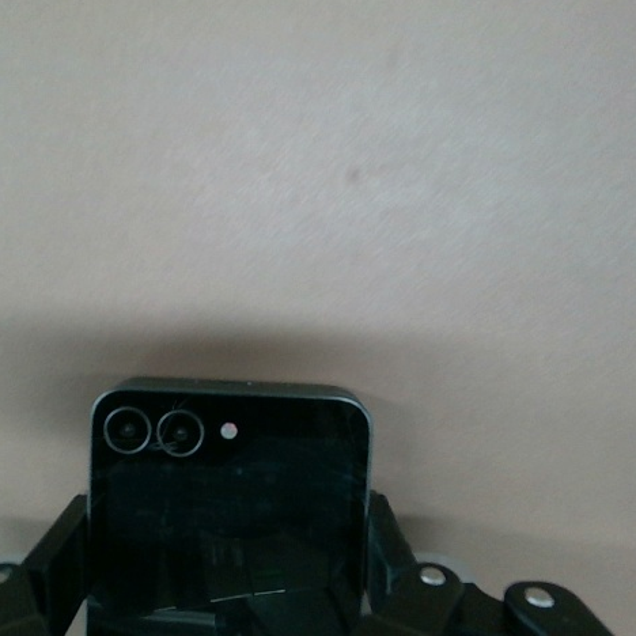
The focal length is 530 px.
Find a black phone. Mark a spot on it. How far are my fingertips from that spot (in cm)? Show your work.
Where the fingertips would meet: pixel (229, 514), depth ~ 16.4 cm
Black phone: pixel (228, 487), depth ~ 13.1 cm
Ahead = object depth - fingertip depth = 13.1 - 16.4 = -3.3 cm
Right of the fingertips ~ 0.2 cm
Down from the fingertips ~ -2.0 cm
Straight-line distance = sqrt(ahead**2 + right**2 + down**2) = sqrt((-3.3)**2 + 0.2**2 + (-2.0)**2) = 3.9 cm
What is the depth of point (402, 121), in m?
0.14
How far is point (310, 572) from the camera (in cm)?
13.2
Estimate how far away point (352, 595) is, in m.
0.13
